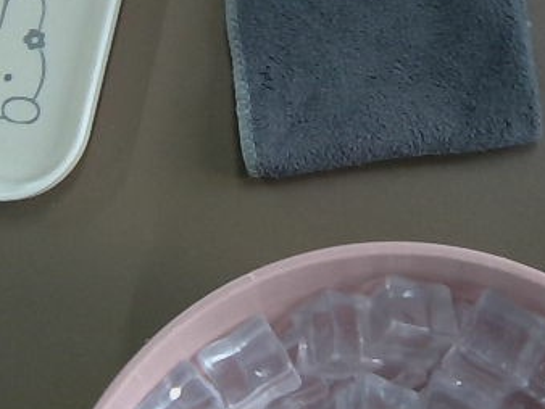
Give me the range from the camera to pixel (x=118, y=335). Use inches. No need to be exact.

13 in

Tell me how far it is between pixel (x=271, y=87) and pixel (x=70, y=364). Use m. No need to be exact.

0.14 m

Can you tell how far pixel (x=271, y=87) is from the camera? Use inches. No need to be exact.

12 in

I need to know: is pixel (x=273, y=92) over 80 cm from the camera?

no

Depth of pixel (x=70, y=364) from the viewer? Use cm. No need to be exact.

32 cm

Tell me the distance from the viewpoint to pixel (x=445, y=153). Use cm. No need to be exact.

30 cm

